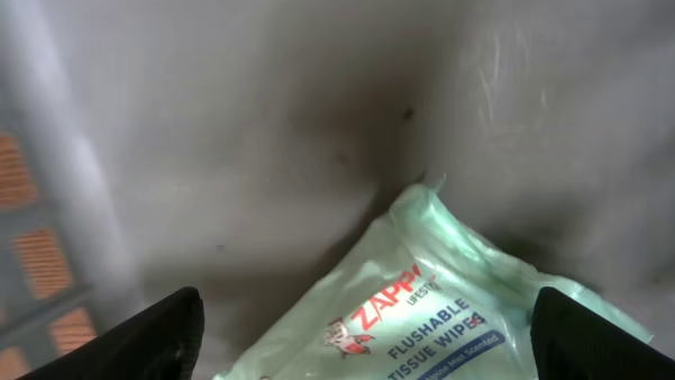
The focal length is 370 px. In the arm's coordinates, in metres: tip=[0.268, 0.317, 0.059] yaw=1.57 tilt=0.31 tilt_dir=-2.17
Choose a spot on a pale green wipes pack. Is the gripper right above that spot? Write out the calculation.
Pale green wipes pack: at (449, 301)
Where the gripper would land: (370, 279)
Gap right in the image ≈ 0.024 m
Gap up in the image ≈ -0.002 m
Image right, in the arm's axes = (cos(yaw), sin(yaw)) = (cos(1.57), sin(1.57)) = (0.001, 1.000)
Image up, in the arm's axes = (-sin(yaw), cos(yaw)) = (-1.000, 0.001)
Move = gap right · image right + gap up · image up = 0.024 · (0.001, 1.000) + (-0.002) · (-1.000, 0.001) = (0.002, 0.024) m
Target = tip + move = (0.268, 0.317) + (0.002, 0.024) = (0.270, 0.341) m
Length of the move = √(0.002² + 0.024²) = 0.024 m
Lined up (within 0.02 m)? 0.024 ≥ 0.02, so no
